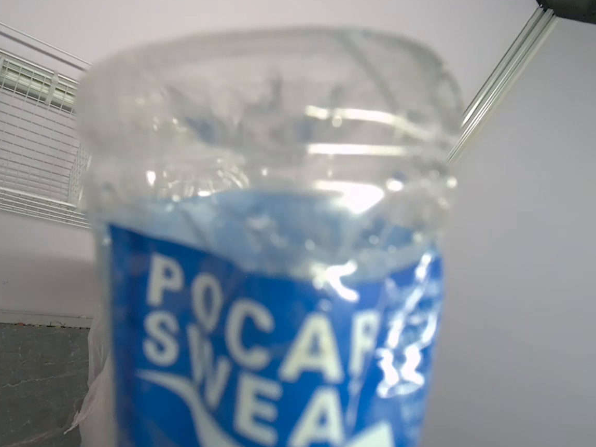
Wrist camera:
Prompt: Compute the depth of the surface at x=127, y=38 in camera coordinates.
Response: 44.7 centimetres or so.

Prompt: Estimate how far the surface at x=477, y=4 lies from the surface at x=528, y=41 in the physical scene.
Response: Somewhere around 19.2 centimetres.

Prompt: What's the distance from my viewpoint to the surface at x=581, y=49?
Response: That's 79.4 centimetres.

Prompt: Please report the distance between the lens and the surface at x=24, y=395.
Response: Approximately 47.7 centimetres.

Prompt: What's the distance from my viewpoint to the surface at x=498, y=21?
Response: The surface at x=498, y=21 sits about 80.1 centimetres away.

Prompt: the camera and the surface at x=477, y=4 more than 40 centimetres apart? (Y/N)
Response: Y

